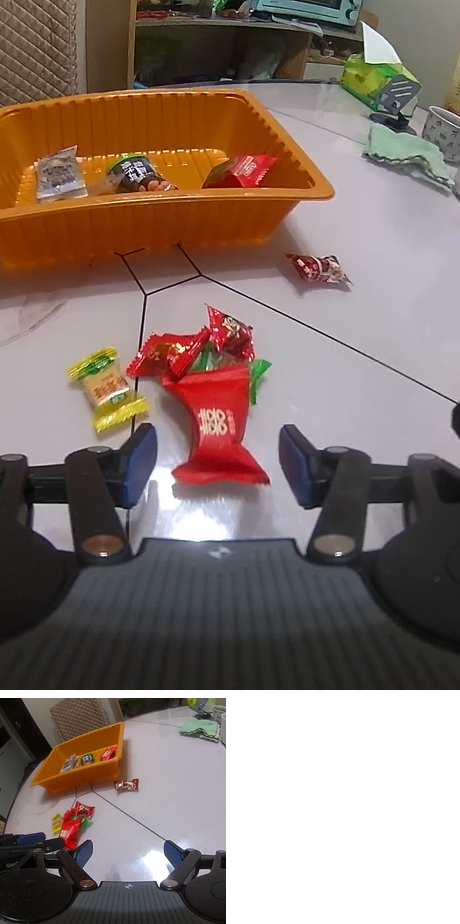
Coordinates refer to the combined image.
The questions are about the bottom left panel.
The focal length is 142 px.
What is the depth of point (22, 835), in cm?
18.3
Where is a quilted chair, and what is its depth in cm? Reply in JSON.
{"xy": [79, 722], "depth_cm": 98.3}
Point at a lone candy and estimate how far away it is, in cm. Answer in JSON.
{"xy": [127, 785], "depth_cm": 29.7}
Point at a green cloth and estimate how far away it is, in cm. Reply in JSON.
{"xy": [199, 728], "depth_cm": 33.2}
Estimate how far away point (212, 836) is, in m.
0.20
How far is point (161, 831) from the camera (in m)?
0.23
